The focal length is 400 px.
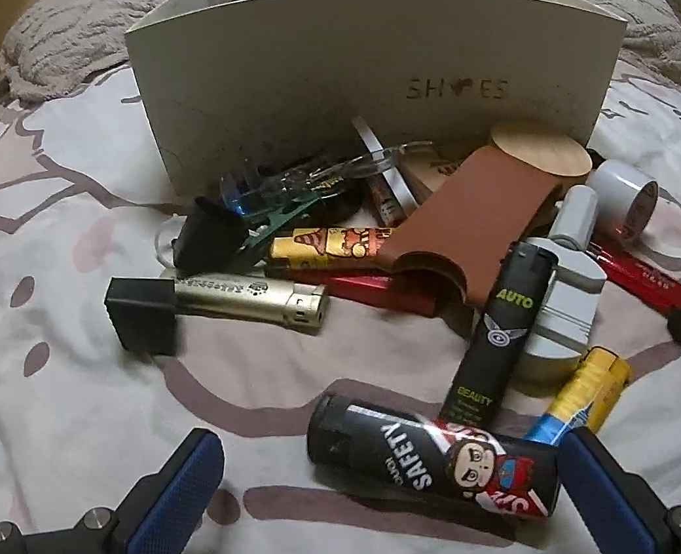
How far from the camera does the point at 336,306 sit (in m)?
0.169

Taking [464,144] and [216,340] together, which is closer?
[216,340]

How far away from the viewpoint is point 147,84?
18.5 centimetres

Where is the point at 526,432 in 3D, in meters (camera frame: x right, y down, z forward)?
(0.065, 0.054, 0.124)

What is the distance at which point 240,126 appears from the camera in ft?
0.712

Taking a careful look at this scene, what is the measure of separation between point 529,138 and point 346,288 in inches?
5.95

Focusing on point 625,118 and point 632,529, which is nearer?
point 632,529

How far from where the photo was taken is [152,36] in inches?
6.49

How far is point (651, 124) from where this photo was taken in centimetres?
29.4

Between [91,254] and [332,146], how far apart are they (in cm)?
15.3

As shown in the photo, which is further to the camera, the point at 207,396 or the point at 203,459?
the point at 207,396

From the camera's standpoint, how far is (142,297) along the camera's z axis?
148 millimetres

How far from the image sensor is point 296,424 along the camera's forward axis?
13.3 centimetres

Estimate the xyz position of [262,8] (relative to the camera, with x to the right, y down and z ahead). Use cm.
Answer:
(-4.3, -13.4, 16.7)

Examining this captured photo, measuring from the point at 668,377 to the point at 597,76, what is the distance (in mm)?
204

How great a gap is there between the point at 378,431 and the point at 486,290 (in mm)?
63

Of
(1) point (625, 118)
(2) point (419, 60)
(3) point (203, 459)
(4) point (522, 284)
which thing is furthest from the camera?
(1) point (625, 118)

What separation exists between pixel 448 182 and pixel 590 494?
0.144m

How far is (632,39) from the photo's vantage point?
16.62 inches

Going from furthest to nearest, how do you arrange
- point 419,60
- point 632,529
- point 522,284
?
point 419,60
point 522,284
point 632,529

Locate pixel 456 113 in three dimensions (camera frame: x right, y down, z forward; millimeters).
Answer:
(68, -103, 227)

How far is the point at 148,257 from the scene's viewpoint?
0.194 meters

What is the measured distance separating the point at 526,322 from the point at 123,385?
0.511ft
